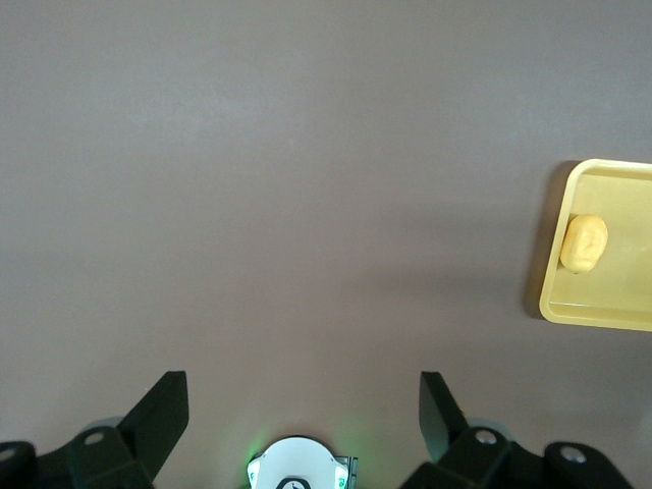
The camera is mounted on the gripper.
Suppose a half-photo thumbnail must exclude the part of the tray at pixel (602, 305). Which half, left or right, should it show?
left
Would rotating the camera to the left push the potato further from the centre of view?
yes
